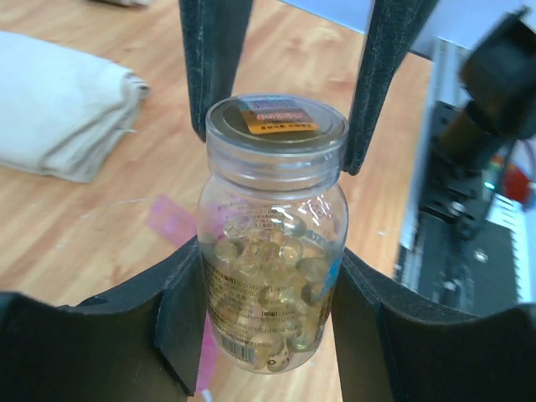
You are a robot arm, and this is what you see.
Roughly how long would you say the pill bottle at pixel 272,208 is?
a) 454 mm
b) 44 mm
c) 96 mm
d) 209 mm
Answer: c)
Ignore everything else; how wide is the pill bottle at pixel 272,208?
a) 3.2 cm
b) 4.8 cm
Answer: b)
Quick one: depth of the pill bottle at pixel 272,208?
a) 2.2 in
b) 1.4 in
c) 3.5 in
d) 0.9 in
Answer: c)
